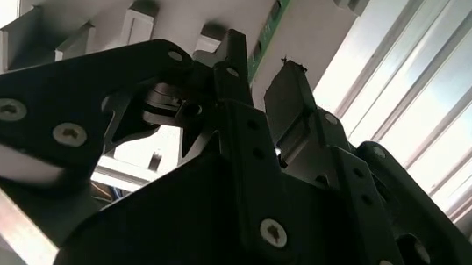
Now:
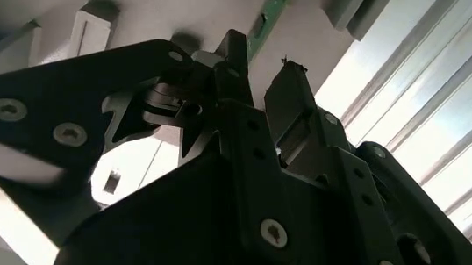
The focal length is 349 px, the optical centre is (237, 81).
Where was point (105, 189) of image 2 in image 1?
[149, 167]
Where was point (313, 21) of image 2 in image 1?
[320, 4]
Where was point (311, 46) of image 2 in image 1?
[320, 25]
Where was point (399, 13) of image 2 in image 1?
out of view
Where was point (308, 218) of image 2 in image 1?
on the gripper
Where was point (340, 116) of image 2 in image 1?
[350, 86]
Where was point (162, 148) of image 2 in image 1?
hidden
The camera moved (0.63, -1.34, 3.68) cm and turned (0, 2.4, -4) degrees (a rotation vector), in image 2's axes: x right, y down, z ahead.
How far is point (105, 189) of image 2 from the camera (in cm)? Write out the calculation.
Match in image 1: (149, 167)
Lens distortion: small
Without the rotation = (149, 167) rotated by (0, -2.4, 4) degrees = (127, 161)
Disparity in y = 161 − 189 = -28 px
Pixels from centre = 161 − 81 = 80 px
Depth = (focal length × move down − pixels from centre × move ahead) / disparity = (349 × (-1.34) − 80 × 3.68) / (-28) = (-467.66 − 294.4) / (-28) = -762.06 / (-28) = 27.2 cm
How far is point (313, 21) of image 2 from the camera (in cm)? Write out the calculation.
Match in image 1: (320, 4)
Lens distortion: small
Without the rotation = (320, 4) rotated by (0, -2.4, 4) degrees = (310, 10)
Disparity in y = 10 − 21 = -11 px
Pixels from centre = 10 − 81 = -71 px
Depth = (focal length × move down − pixels from centre × move ahead) / disparity = (349 × (-1.34) − (-71) × 3.68) / (-11) = (-467.66 − (-261.28)) / (-11) = -206.38 / (-11) = 18.8 cm
